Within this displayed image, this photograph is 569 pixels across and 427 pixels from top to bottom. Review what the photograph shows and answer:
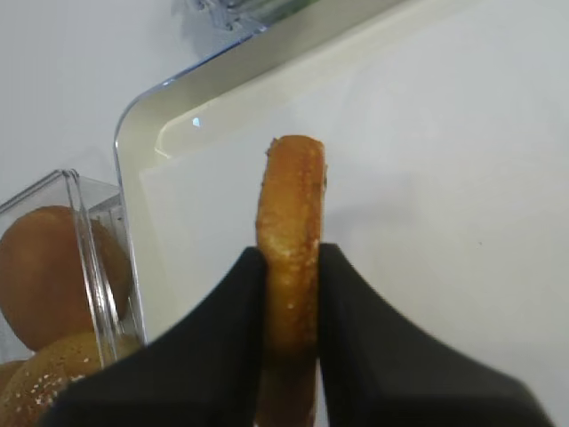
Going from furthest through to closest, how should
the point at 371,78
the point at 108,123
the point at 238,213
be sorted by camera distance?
the point at 108,123, the point at 238,213, the point at 371,78

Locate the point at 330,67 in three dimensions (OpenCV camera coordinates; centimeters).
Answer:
(2.4, -6.7, 23.3)

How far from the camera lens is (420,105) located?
0.688 ft

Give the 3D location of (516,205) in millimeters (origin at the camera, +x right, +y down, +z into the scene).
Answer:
(98, 5, 187)

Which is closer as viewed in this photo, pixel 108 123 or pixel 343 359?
pixel 343 359

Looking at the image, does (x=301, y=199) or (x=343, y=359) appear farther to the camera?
(x=301, y=199)

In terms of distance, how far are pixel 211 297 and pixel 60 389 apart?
19.4 centimetres

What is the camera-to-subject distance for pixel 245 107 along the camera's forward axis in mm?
254

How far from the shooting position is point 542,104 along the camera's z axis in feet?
0.612

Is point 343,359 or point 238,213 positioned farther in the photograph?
point 238,213

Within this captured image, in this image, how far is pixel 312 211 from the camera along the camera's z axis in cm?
11.3

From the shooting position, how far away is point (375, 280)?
21.1cm

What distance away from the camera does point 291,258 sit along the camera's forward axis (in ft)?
0.344

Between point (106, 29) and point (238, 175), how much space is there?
0.165m

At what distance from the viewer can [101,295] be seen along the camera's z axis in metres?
0.237

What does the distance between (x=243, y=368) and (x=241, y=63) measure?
20.3 centimetres

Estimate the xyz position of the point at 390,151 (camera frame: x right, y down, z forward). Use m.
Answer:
(0.052, -0.020, 0.214)

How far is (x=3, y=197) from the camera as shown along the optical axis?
355mm

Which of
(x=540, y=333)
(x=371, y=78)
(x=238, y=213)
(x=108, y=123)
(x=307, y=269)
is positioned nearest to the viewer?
(x=307, y=269)

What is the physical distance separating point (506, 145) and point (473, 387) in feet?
0.530

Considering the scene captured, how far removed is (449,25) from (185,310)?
0.681 ft

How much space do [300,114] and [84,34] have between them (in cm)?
20.0

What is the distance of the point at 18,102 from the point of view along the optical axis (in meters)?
0.359
